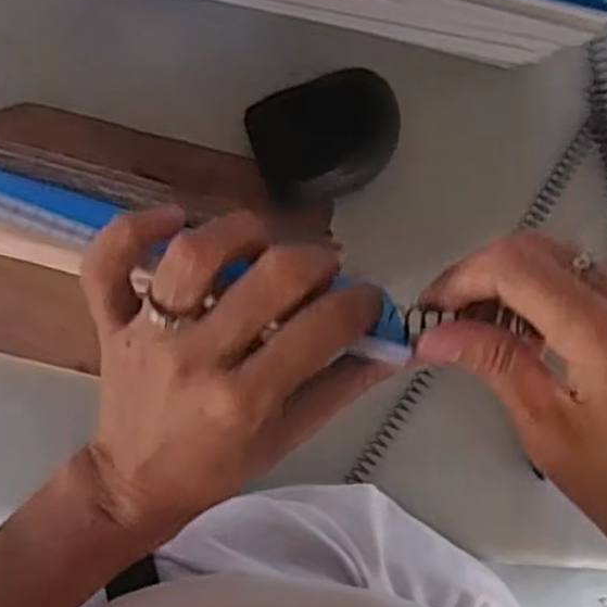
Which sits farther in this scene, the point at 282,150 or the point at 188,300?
the point at 282,150

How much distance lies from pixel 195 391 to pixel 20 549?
97 millimetres

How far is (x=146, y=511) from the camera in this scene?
0.30 meters

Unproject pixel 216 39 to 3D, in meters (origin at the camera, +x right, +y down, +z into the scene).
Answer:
(-0.050, -0.153, 0.491)

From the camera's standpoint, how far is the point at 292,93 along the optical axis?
0.46 metres

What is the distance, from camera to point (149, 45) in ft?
1.58

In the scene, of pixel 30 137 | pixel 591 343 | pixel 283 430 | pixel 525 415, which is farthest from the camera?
pixel 30 137

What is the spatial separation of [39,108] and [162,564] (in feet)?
0.83

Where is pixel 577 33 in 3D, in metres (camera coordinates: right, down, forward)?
(0.137, -0.134, 0.414)

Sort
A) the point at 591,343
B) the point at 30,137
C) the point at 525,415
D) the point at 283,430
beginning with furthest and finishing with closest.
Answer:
the point at 30,137 > the point at 283,430 > the point at 525,415 > the point at 591,343

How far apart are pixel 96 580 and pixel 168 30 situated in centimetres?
31.8

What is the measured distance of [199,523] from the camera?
1.214 ft

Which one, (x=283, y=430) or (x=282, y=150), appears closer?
(x=283, y=430)

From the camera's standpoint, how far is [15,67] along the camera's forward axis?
1.514 feet

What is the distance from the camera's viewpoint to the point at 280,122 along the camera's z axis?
0.46 metres

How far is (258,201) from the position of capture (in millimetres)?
464

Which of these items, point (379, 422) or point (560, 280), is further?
point (379, 422)

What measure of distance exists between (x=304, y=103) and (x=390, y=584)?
0.26m

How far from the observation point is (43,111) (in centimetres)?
45.6

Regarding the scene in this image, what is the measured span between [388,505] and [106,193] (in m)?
0.21

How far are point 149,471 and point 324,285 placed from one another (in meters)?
0.10

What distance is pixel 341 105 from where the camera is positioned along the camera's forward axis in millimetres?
467

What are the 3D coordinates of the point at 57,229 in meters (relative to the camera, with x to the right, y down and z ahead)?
(-0.079, -0.023, 0.268)
